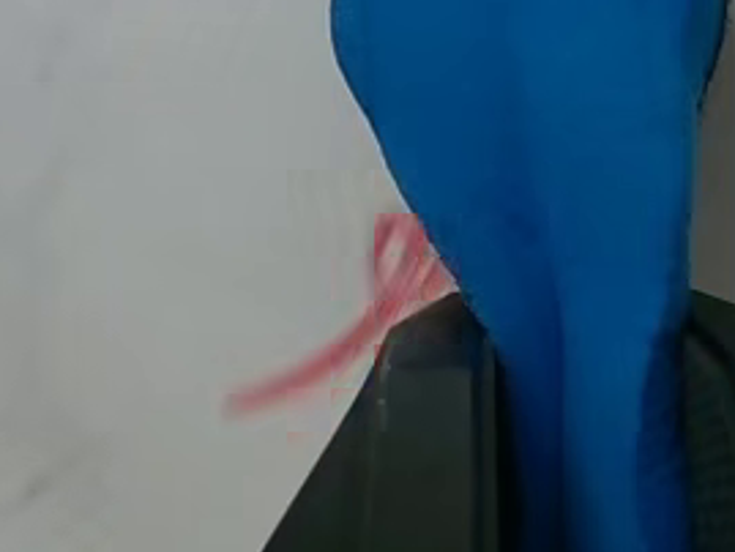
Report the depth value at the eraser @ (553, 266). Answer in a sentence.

Relative to the camera, the eraser @ (553, 266) sits at a depth of 8.5 cm.

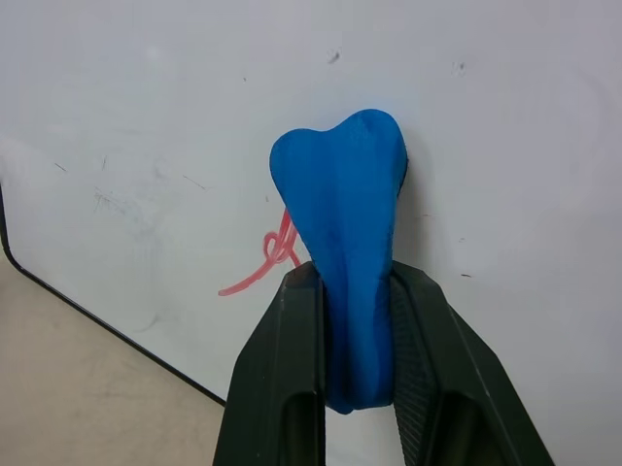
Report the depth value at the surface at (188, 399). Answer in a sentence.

Relative to the camera, the surface at (188, 399) sits at a depth of 19.6 cm.

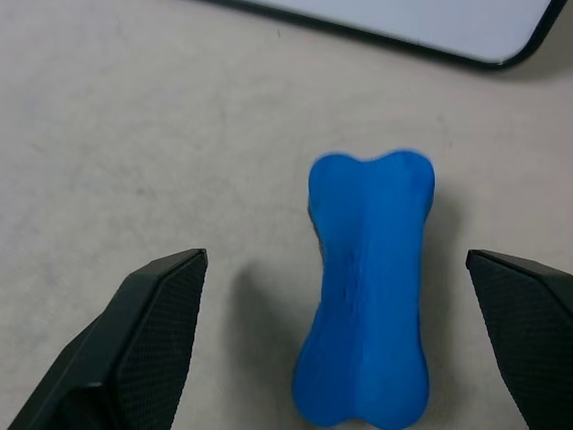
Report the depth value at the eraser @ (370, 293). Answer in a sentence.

Relative to the camera, the eraser @ (370, 293) sits at a depth of 9.4 cm.

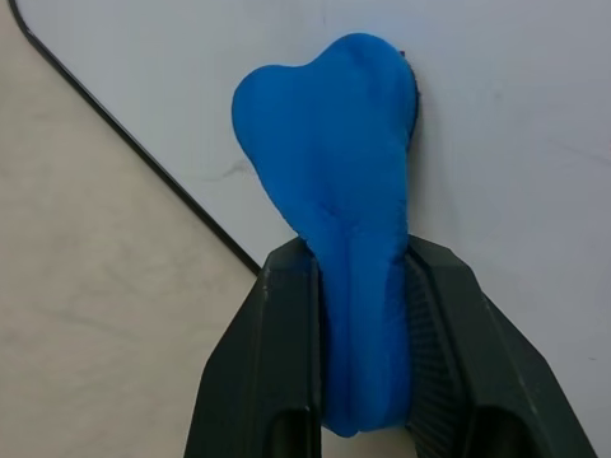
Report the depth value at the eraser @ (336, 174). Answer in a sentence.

Relative to the camera, the eraser @ (336, 174) sits at a depth of 8.8 cm.

